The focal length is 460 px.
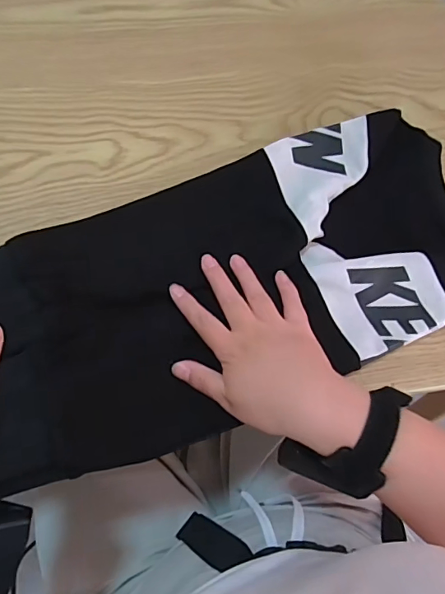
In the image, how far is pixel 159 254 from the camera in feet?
1.288

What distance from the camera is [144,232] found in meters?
0.394

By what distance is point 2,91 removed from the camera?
0.469 metres

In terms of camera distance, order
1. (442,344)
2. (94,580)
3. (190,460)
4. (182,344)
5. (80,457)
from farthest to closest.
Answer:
1. (190,460)
2. (94,580)
3. (442,344)
4. (182,344)
5. (80,457)

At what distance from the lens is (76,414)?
1.044ft

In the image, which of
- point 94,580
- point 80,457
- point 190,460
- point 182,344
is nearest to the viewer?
point 80,457

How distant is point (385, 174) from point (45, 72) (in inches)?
14.23

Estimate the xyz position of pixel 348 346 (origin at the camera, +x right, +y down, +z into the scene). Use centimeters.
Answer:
(10.4, 4.1, 37.9)

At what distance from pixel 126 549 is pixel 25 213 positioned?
367mm

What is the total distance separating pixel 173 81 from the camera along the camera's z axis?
0.492 metres

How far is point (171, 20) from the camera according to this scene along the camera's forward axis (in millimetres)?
529

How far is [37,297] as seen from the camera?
330 mm

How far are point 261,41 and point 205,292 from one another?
31.4 centimetres

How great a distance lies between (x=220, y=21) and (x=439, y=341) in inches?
16.57

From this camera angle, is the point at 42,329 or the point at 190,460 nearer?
the point at 42,329

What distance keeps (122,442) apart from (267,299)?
15.9cm

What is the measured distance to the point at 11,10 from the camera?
0.516m

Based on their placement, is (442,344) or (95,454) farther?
(442,344)

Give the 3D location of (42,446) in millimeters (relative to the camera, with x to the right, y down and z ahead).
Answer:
(-120, 99, 302)

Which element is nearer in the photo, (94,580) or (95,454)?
(95,454)

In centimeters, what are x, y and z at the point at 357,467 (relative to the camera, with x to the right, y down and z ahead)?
(8.7, 11.1, 29.6)

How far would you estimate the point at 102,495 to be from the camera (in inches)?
20.49

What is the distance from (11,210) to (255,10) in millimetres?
365
